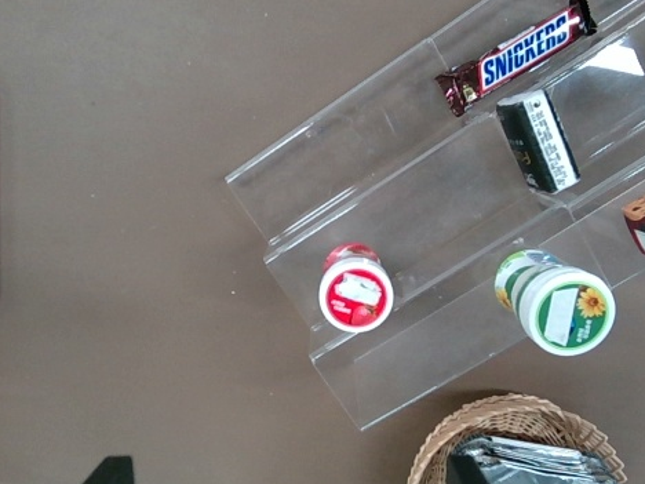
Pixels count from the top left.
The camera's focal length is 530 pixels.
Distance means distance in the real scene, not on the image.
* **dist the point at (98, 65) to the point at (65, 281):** 23 cm
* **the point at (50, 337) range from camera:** 58 cm
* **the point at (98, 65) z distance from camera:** 53 cm
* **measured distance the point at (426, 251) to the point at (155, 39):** 34 cm
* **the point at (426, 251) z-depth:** 54 cm
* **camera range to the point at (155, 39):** 52 cm
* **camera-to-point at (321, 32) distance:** 52 cm
